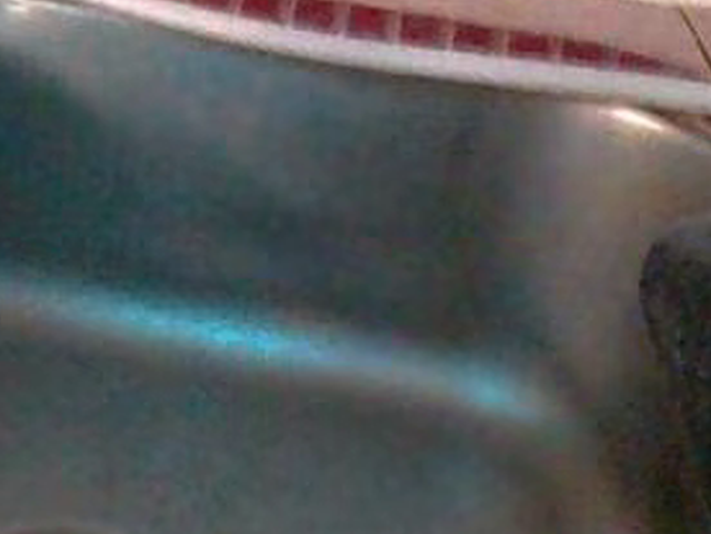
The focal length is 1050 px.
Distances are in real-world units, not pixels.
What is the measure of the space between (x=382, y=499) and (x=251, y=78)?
0.16 meters

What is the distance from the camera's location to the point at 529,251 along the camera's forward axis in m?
0.39

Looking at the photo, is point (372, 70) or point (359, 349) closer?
point (372, 70)

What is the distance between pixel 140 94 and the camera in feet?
1.23

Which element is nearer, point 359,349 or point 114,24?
point 114,24

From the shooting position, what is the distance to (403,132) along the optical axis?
37.2 centimetres

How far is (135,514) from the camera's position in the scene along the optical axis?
0.36 metres

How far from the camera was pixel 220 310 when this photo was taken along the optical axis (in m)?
0.42

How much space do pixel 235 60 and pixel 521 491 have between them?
0.622 ft

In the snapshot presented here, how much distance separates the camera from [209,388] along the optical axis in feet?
1.36

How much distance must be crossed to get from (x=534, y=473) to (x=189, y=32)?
206 millimetres

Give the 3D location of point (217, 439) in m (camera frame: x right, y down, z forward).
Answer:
(-0.054, 0.065, 0.395)

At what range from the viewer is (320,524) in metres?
0.38

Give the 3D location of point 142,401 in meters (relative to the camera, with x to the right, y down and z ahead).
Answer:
(-0.085, 0.053, 0.404)

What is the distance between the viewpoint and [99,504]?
36.3 cm

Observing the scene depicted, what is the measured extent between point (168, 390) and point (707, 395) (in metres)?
0.34

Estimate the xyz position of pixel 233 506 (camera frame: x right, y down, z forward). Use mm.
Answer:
(-45, 85, 373)

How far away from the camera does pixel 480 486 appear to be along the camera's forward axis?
400 millimetres

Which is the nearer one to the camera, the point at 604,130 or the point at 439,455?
the point at 604,130

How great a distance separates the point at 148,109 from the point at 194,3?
4.3cm

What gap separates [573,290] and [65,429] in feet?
0.64
